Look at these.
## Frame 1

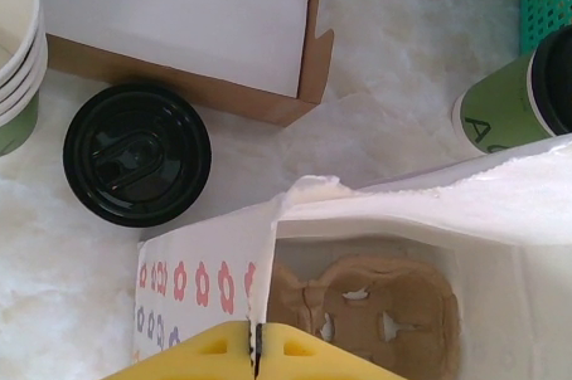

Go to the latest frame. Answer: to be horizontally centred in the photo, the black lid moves right.
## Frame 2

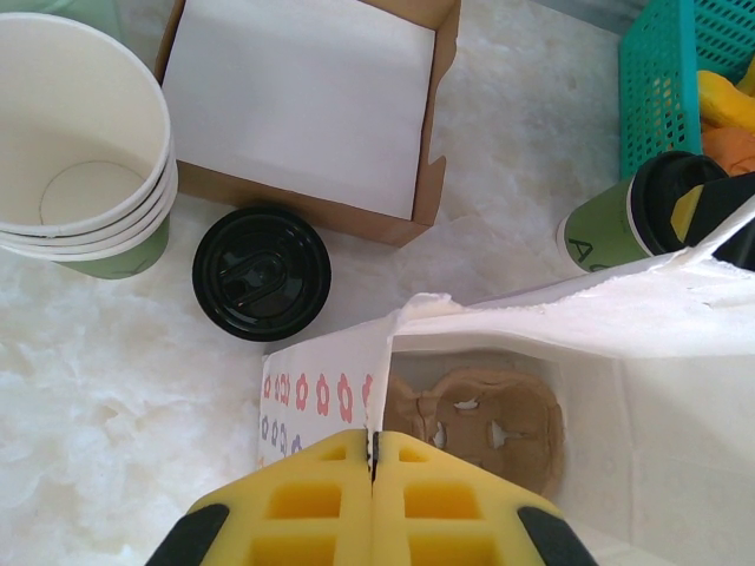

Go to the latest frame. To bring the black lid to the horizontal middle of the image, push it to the right.
